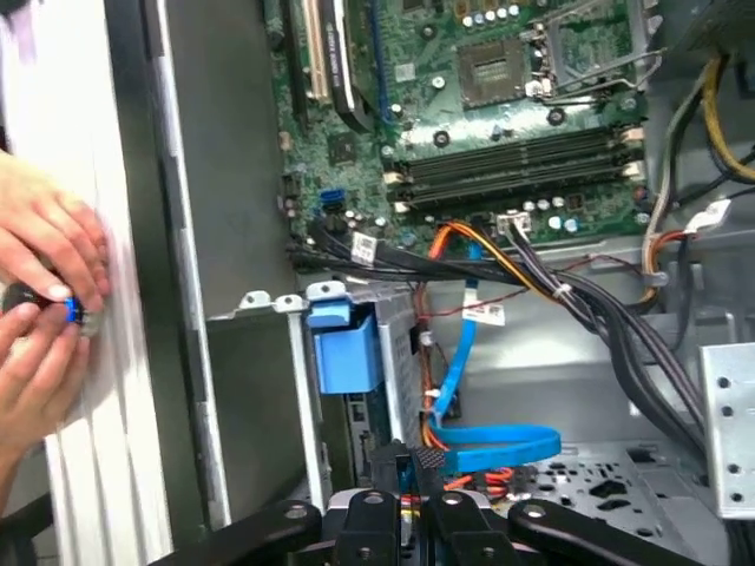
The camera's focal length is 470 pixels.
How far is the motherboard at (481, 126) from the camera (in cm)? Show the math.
Real size ≈ 24.3 cm
Edges: (280, 126), (641, 126)
Apparent size = 641 - 280 = 361 px
Depth = focal length × real size / apparent size = 470 × 24.3 / 361 = 31.6 cm
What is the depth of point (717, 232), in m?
0.21
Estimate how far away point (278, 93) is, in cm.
35.2
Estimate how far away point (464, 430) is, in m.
0.24
